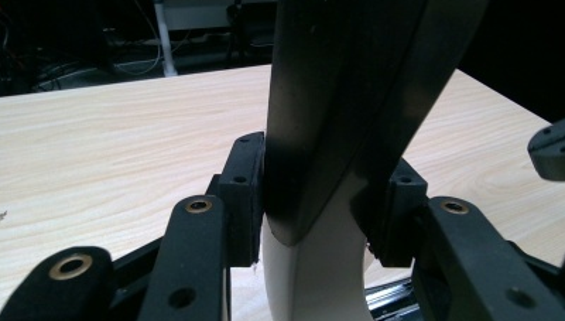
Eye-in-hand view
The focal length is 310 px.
- Check which of point (68, 111) and point (36, 72) is farther from the camera.
[A] point (36, 72)
[B] point (68, 111)
- A
- Could you estimate how far point (472, 292) is from the camera?
[A] 51 mm
[B] 25 mm
[C] 72 mm
[D] 36 mm
- A
- Along the viewing direction, how far away is point (158, 48)?
[A] 1023 mm
[B] 1825 mm
[C] 3257 mm
- B
- Tell me: point (548, 176) or point (509, 142), which is nearer the camera?
[A] point (548, 176)
[B] point (509, 142)
- A
- I want to know how far point (7, 108) is from the camera.
[A] 247 mm
[B] 380 mm
- B
- Report the point-to-point distance between point (158, 48) and point (68, 111).
[A] 891 mm
[B] 1628 mm
- B
